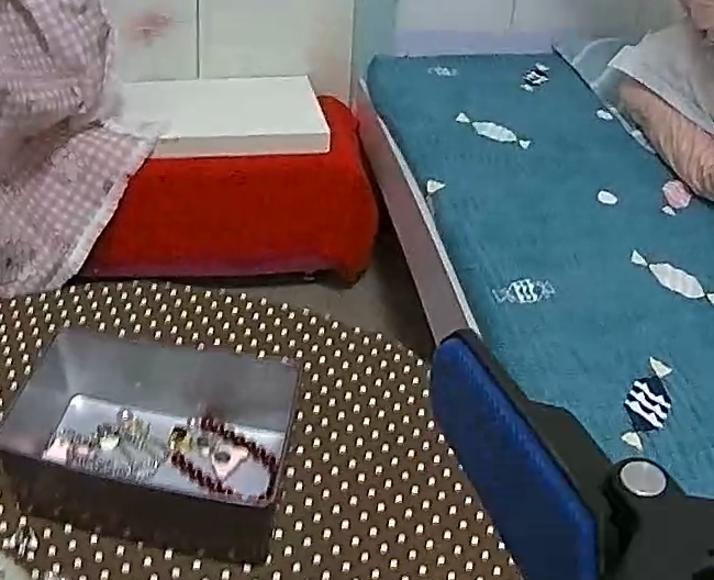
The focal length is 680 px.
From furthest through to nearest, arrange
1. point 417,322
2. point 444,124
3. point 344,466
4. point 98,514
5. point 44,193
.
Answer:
point 417,322, point 444,124, point 44,193, point 344,466, point 98,514

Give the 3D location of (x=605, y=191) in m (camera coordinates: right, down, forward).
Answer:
(0.475, -0.158, 1.211)

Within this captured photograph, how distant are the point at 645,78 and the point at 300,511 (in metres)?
1.29

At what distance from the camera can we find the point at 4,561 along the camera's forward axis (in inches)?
12.08

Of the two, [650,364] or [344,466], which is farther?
[650,364]

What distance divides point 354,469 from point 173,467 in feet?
0.35

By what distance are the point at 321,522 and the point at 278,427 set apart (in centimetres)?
6.6

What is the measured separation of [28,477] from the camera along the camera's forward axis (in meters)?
0.31

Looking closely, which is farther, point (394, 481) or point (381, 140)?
point (381, 140)

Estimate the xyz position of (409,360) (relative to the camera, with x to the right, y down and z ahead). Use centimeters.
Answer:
(3.7, 4.9, 47.3)

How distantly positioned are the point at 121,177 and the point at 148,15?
0.43 m

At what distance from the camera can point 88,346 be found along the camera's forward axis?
0.37 meters

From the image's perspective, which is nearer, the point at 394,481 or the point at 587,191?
the point at 394,481

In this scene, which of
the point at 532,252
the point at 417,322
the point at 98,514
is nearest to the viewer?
the point at 98,514

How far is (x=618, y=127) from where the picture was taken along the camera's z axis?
1.40 meters

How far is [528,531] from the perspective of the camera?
3.63 inches

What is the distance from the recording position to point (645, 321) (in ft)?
3.13

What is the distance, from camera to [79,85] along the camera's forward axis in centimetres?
116.4

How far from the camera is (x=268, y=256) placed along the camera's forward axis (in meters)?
1.48

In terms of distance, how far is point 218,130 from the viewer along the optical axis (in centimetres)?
133.9

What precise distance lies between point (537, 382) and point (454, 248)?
0.30 meters

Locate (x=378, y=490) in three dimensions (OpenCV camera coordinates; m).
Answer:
(0.018, 0.118, 0.391)

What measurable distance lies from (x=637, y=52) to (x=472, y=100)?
1.311ft
